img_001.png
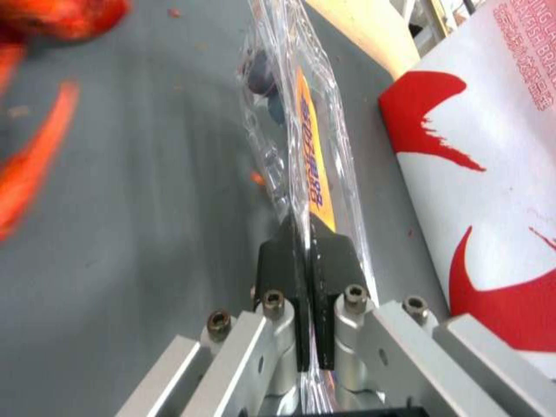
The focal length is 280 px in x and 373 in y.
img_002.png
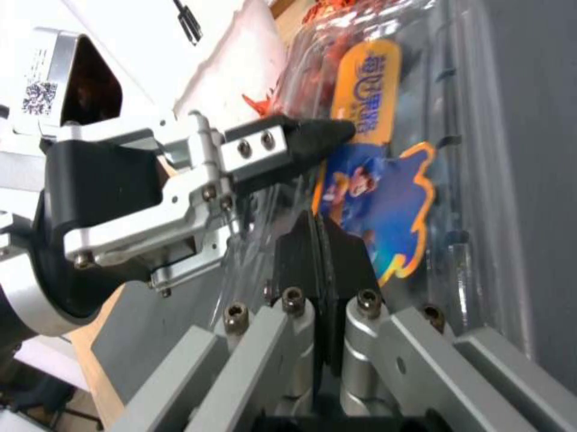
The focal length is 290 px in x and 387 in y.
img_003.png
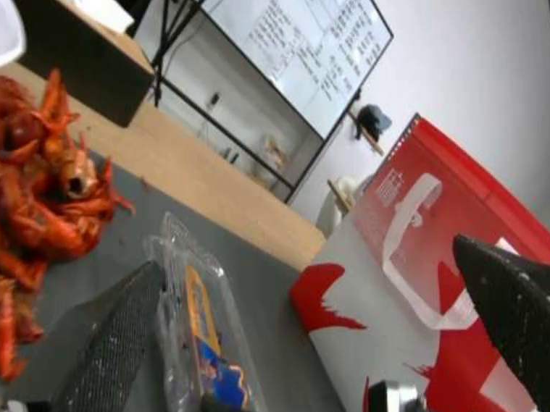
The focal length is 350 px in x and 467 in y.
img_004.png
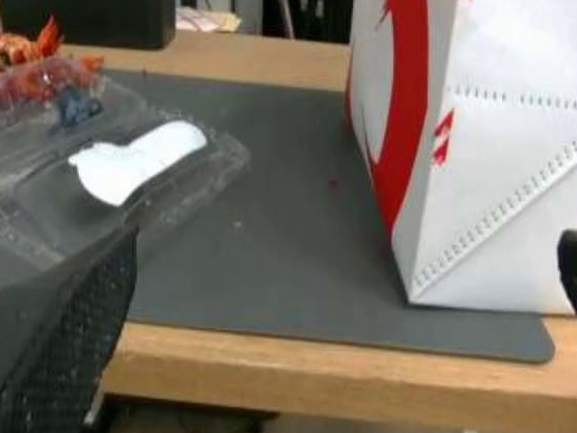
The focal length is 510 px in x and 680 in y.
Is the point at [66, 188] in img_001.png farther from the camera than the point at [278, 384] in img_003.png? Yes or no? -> no
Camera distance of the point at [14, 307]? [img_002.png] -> 125 mm
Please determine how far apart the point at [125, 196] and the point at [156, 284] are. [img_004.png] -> 92 mm
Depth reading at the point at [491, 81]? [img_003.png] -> 3531 mm
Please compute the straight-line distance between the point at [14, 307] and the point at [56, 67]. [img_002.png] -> 84 mm
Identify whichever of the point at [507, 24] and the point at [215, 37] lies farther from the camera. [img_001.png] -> the point at [507, 24]
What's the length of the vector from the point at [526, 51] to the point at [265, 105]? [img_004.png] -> 352 mm
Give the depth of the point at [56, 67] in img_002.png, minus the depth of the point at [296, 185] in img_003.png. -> -3067 mm
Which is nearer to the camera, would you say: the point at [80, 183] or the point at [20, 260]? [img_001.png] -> the point at [20, 260]
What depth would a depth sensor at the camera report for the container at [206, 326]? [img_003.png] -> 343 mm
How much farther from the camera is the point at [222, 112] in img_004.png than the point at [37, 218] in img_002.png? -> 418 mm
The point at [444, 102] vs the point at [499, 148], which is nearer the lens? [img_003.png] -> the point at [444, 102]
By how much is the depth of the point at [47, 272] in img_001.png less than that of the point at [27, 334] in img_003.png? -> 115 mm
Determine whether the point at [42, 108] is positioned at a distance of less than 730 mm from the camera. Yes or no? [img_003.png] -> yes
